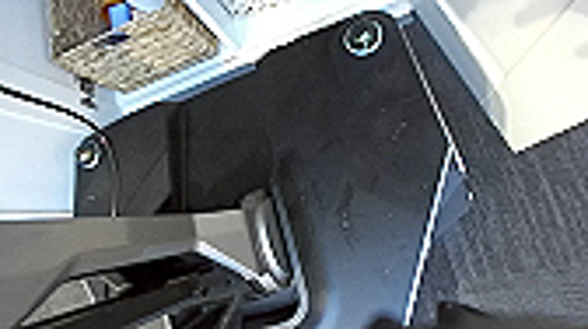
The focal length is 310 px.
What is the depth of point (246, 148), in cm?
51.9
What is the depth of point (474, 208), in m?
0.61
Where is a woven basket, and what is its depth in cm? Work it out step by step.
Location: (124, 57)
Edges: (54, 45), (215, 45)
Size in the image = 215 − 54 = 161 px
True size ≈ 36.1 cm
Depth = focal length × true size ÷ size in the image = 310 × 36.1 ÷ 161 = 69.5 cm
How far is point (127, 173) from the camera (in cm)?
55.6
